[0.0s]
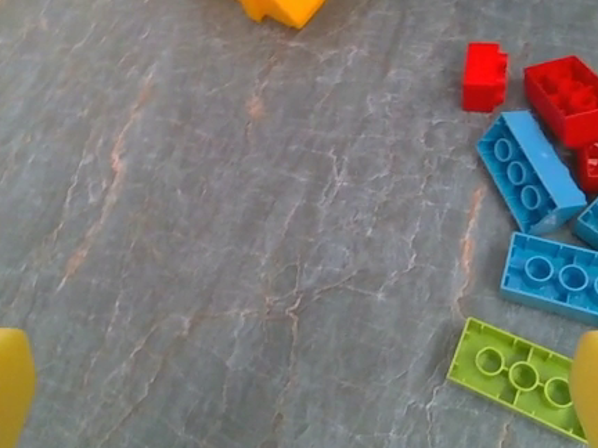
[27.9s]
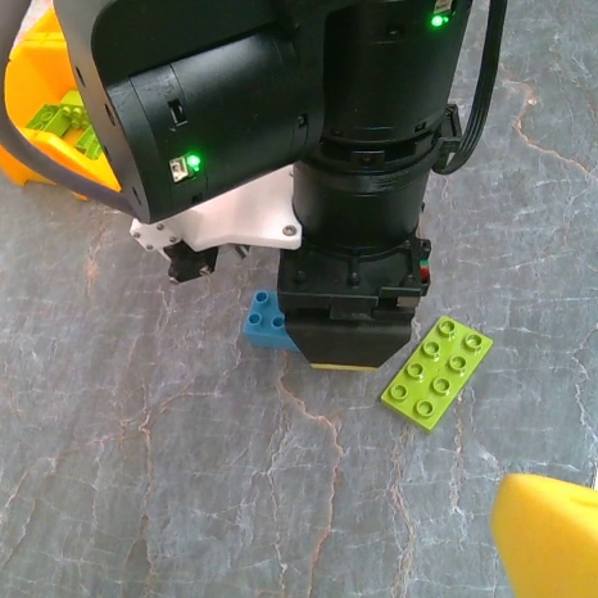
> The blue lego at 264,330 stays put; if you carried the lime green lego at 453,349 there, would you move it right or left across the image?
left
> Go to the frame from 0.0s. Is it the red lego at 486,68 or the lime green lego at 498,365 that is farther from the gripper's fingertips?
red lego
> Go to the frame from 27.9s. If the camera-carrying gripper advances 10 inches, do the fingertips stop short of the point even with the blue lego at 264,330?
no
